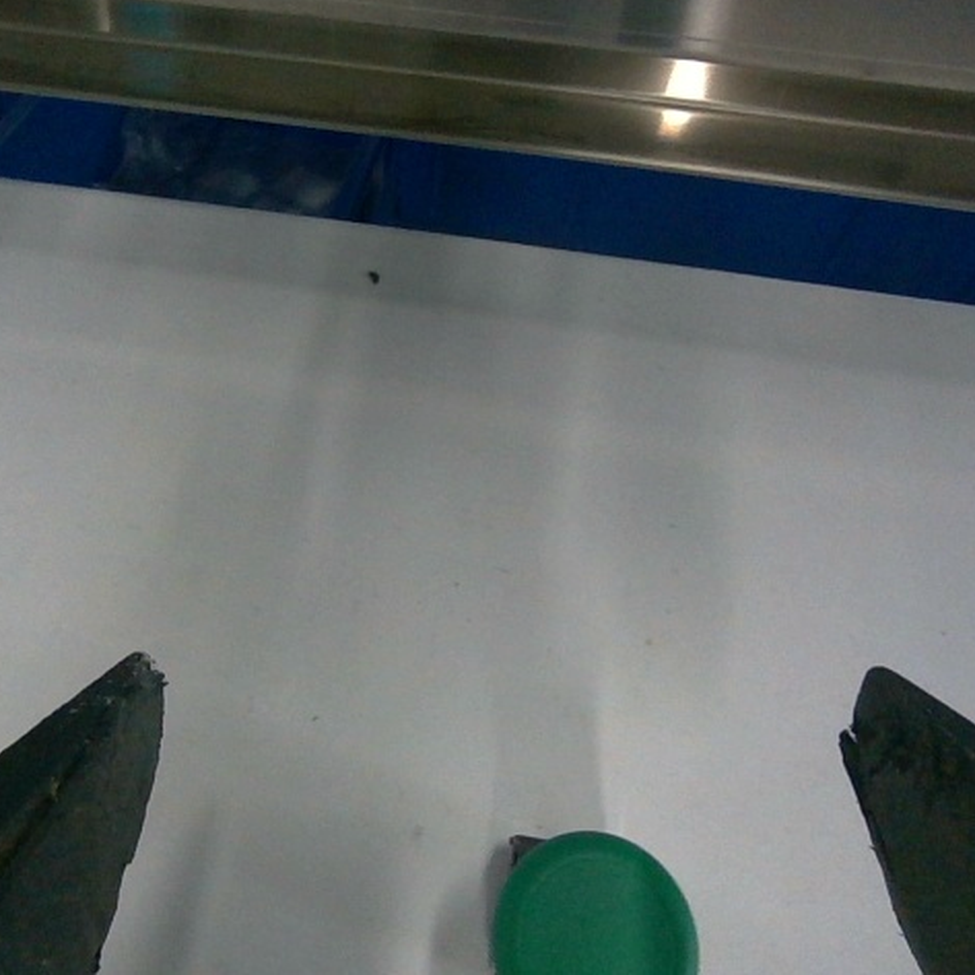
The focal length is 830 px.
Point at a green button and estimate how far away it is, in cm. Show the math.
Position in the image: (598, 908)
Edges: (497, 902), (687, 902)
Size in pixels = 687 − 497 = 190 px
Real size ≈ 3.6 cm
Depth = focal length × real size / size in pixels = 830 × 3.6 / 190 = 15.7 cm
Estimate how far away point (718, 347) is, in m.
0.31
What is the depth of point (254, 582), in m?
0.26
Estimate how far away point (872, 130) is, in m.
0.23
